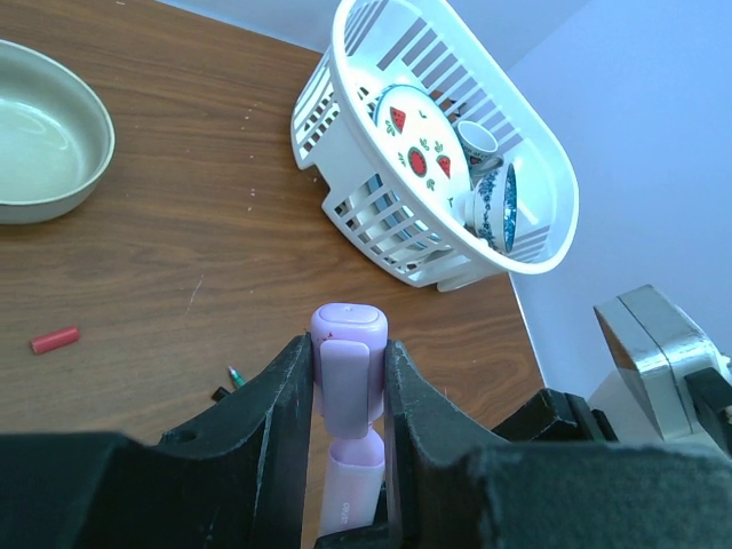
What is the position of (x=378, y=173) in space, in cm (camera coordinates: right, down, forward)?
(0.5, -10.7, 45.5)

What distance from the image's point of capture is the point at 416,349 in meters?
0.577

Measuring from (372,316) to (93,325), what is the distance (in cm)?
33.3

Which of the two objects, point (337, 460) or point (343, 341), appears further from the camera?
point (337, 460)

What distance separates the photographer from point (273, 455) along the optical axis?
79 millimetres

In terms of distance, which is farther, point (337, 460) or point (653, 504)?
point (337, 460)

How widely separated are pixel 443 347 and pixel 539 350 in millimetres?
271

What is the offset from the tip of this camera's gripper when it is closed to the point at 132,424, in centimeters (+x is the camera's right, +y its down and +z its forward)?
(-19.0, 9.6, 21.4)

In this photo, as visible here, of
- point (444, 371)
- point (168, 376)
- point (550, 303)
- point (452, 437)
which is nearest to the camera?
point (452, 437)

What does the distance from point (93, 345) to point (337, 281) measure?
0.261 m

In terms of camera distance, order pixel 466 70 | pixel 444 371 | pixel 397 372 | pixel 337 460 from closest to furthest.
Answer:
pixel 397 372
pixel 337 460
pixel 444 371
pixel 466 70

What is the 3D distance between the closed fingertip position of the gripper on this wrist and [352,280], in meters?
0.404

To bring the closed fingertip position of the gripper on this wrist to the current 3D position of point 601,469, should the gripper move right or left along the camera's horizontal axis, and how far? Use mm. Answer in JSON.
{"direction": "right", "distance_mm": 25}

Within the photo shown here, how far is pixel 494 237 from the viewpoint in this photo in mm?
565

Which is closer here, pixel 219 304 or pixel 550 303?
pixel 219 304

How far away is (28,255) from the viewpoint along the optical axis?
35.8 cm

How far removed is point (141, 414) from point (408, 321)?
32.8cm

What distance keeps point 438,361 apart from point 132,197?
0.406m

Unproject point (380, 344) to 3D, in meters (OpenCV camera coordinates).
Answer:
(0.002, 0.020, 0.133)

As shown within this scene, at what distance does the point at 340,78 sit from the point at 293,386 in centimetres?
38.6

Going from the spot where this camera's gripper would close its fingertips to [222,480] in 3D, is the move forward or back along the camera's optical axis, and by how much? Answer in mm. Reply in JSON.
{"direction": "back", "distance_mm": 96}

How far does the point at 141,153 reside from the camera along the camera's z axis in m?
0.445

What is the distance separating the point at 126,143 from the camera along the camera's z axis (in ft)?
1.442

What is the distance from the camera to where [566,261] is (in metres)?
0.747

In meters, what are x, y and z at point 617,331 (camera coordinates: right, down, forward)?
(0.086, 0.019, 0.155)

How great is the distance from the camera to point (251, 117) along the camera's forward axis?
543 mm

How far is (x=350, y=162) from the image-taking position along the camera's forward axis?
474 mm
